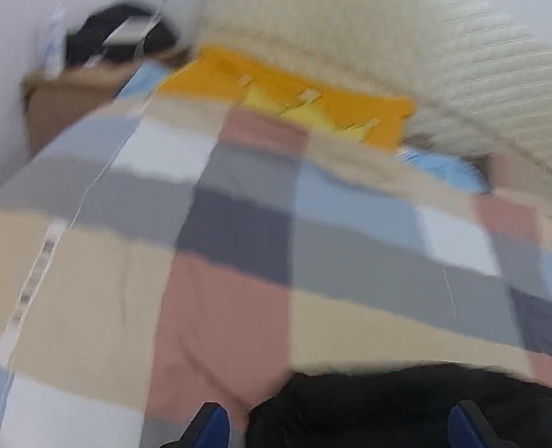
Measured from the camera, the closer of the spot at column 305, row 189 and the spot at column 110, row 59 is the spot at column 305, row 189.
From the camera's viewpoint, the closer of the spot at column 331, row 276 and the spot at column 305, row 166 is the spot at column 331, row 276.
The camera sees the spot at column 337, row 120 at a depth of 80.9cm.
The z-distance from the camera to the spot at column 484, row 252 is 67.9cm.
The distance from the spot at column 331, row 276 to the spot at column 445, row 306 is 20.6cm.
